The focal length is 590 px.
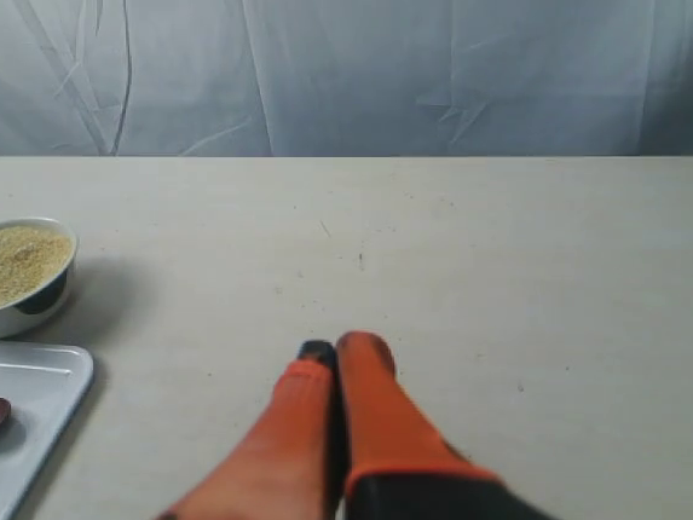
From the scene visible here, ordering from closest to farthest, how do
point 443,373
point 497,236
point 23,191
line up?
point 443,373 → point 497,236 → point 23,191

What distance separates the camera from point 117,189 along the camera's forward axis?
2.167ft

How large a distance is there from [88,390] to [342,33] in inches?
19.10

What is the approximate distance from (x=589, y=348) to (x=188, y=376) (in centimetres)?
29.5

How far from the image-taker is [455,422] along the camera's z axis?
40.6 centimetres

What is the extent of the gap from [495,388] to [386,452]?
0.36 meters

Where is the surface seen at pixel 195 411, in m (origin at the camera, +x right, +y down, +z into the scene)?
(-0.106, 0.106, 0.425)

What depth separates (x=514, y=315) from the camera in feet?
1.56

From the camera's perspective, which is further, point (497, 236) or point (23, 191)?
point (23, 191)

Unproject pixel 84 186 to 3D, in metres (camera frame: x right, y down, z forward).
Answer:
(-0.298, -0.083, 0.670)

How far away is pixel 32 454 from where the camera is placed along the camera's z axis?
0.40 meters

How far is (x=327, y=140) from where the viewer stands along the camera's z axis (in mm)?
803

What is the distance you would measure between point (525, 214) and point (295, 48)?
351mm

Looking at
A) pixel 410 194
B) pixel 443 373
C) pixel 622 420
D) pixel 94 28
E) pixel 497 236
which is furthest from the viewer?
pixel 94 28

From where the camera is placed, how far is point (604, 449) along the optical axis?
1.262 ft

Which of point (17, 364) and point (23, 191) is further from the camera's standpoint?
point (23, 191)

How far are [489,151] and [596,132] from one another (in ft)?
0.42

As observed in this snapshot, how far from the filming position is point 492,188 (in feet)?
2.00

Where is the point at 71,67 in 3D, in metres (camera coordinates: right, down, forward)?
(-0.370, -0.260, 0.787)

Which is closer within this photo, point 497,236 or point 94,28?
point 497,236

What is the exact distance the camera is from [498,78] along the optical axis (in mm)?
715

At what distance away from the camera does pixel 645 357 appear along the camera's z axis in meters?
0.44

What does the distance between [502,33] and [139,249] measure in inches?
18.35
